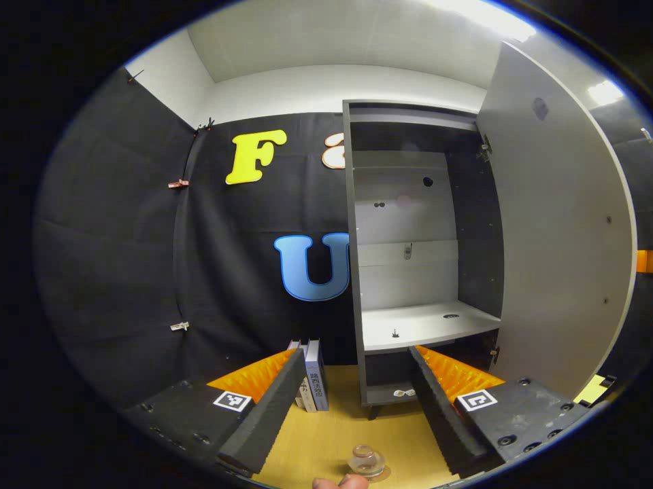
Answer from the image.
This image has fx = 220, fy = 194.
Length of the straight line joining the spot at [516, 292] and the spot at [441, 393]? Use a full sentence. -> In the real scene, the spot at [516, 292] and the spot at [441, 393] are separated by 44.3 cm, point to point.
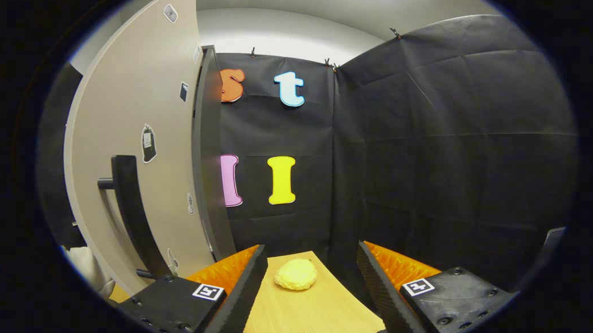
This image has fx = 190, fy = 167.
Length of the straight line joining the spot at [345, 52] and the spot at [307, 200]? Use a full sentence. -> In the real scene, the spot at [345, 52] and the spot at [307, 200] are separated by 126.8 cm, point to point.
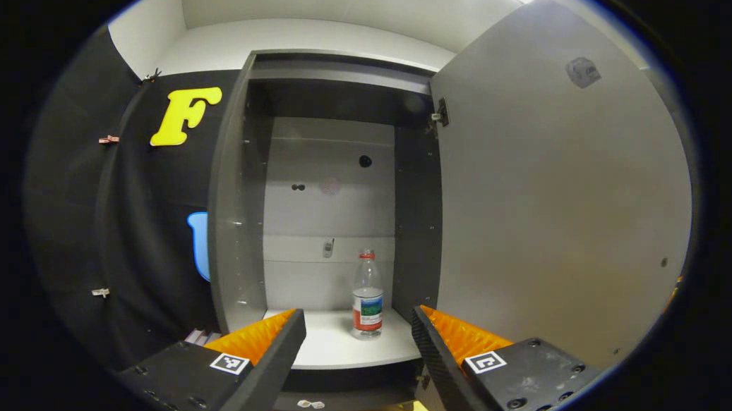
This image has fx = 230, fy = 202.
Length of the straight line joining the spot at [451, 151] and the spot at [546, 166]? Use a full sentence. -> In the real scene, the spot at [451, 151] and the spot at [546, 166] are separated by 18.9 cm, point to point.
